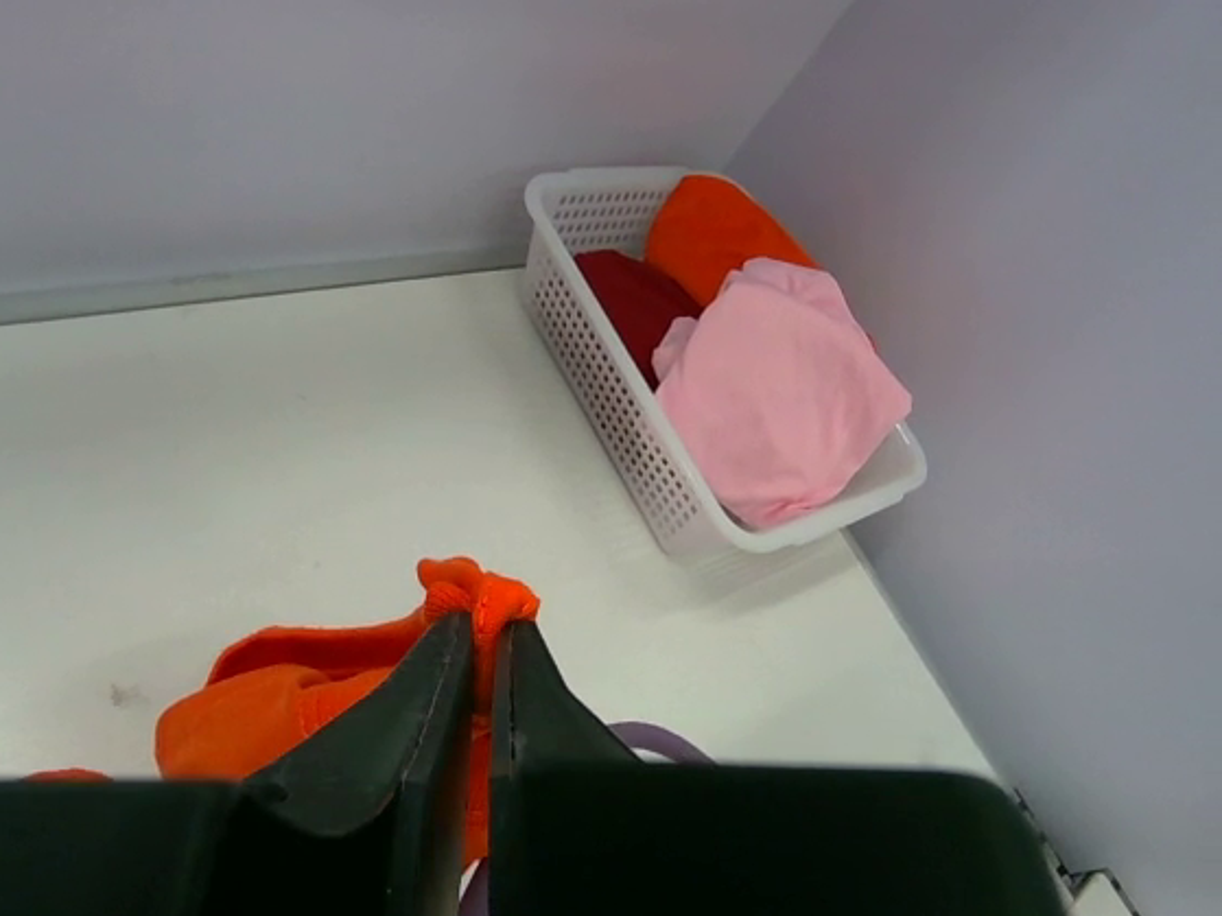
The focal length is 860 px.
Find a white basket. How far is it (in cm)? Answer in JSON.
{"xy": [582, 208], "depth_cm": 72.0}
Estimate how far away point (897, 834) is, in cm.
3.3
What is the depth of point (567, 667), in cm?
60.2
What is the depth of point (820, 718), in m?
0.681
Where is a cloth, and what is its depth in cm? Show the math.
Pixel: (777, 394)
Endpoints: (717, 299), (841, 490)
Size in pixels = √((841 - 717)² + (490 - 299)²) = 228 px
Real size ≈ 18.3 cm
Distance = focal length × real size / size in pixels = 860 × 18.3 / 228 = 69.0 cm
